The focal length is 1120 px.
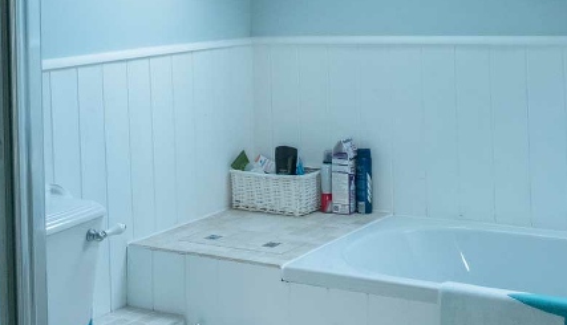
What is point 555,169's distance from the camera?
11.0 ft

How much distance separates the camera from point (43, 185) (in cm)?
199

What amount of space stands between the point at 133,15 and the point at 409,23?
2.89ft

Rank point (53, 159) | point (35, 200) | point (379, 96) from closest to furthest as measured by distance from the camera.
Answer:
1. point (35, 200)
2. point (53, 159)
3. point (379, 96)

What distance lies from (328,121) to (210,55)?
0.46m

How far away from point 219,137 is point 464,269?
928 millimetres

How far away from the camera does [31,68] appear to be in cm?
195

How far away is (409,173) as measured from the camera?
3.66m

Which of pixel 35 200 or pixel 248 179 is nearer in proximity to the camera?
pixel 35 200

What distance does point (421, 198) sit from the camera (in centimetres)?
365

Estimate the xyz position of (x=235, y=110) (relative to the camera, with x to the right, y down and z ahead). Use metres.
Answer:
(-0.16, -0.18, 3.84)

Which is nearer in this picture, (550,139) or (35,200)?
(35,200)

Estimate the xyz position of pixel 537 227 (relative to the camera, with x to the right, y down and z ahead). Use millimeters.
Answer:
(786, 203, 3431)

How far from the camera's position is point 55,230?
2.59 meters

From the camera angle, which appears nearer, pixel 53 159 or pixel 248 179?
pixel 53 159

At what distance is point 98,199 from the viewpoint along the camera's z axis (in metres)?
3.26

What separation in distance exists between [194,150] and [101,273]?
1.84 ft

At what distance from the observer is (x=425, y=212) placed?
365 cm

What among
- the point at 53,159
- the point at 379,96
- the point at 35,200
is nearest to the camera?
the point at 35,200

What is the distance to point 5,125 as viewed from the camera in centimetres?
193

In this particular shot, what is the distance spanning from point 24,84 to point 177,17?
162cm

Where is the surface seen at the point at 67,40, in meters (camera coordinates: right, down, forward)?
(-0.58, -0.33, 3.11)

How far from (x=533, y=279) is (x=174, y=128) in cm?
120
